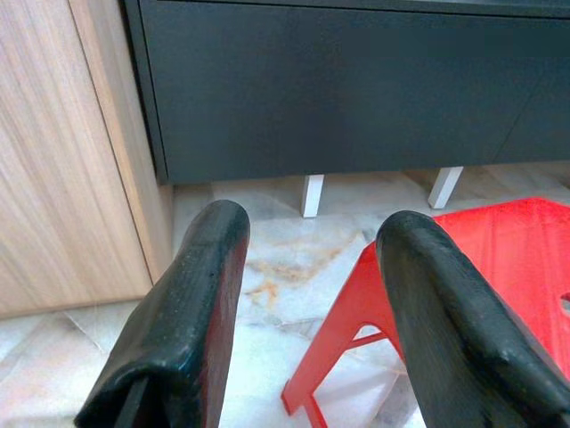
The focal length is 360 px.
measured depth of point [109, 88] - 39 cm
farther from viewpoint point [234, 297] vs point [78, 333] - point [78, 333]
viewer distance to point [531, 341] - 6 cm
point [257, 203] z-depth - 100 cm
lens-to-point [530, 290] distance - 29 cm
